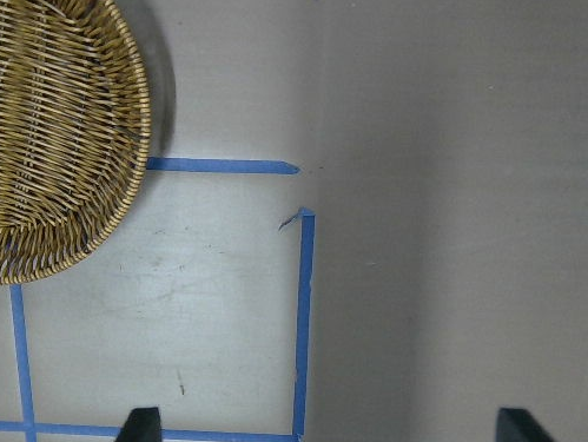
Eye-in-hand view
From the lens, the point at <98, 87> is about 0.40 metres away.
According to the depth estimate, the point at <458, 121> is 0.41 metres from the camera.
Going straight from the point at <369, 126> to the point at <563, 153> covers 0.15 metres.
